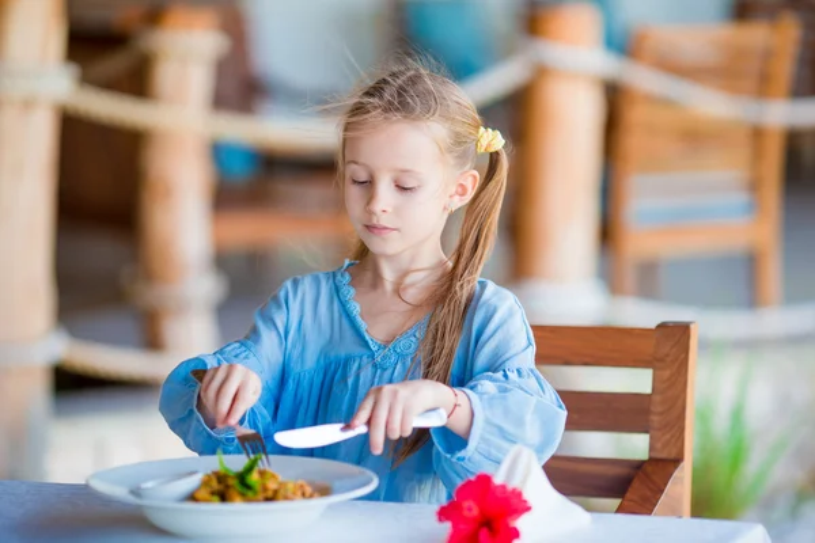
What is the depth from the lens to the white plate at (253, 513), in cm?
209.9
